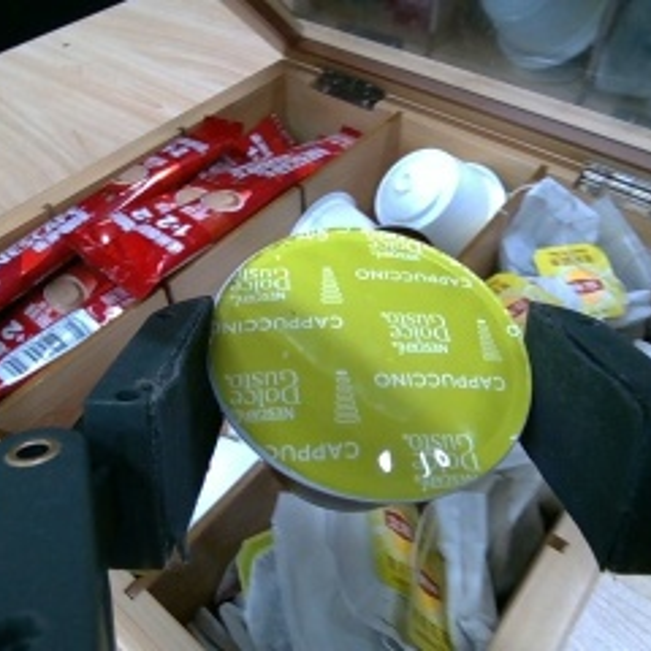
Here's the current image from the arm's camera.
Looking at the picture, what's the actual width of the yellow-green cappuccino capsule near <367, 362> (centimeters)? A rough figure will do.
Somewhere near 5 cm.

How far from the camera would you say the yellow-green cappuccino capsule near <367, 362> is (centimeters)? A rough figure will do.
Depth: 8 cm.

